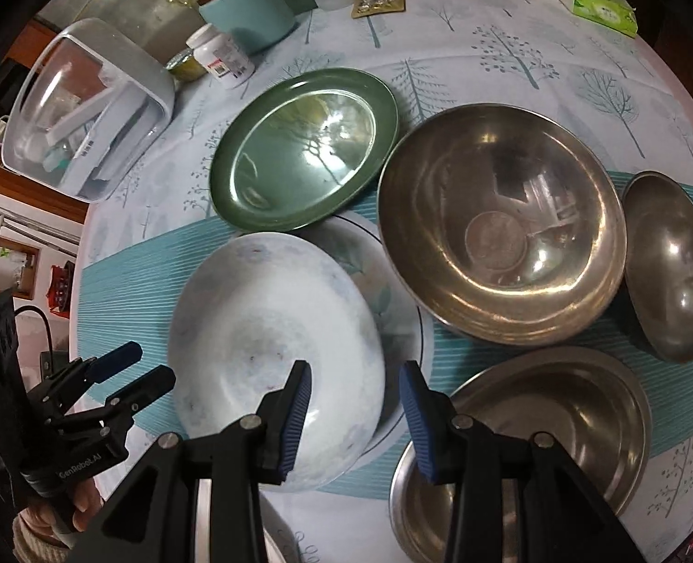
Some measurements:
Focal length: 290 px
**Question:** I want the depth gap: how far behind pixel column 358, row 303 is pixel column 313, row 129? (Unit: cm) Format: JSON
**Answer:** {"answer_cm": 6.1}

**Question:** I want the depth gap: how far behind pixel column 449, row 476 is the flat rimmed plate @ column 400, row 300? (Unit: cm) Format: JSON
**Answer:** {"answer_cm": 11.5}

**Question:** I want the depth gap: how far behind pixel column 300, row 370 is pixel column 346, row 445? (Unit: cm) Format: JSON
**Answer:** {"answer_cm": 4.8}

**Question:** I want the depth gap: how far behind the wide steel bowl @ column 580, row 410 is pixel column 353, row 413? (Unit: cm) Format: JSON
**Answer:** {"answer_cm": 6.0}

